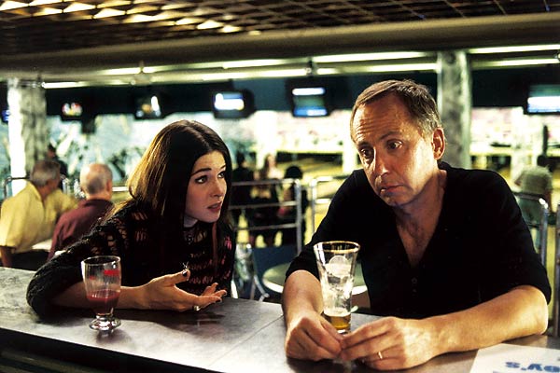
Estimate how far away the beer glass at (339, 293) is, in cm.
138.3
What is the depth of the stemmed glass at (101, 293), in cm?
156.3
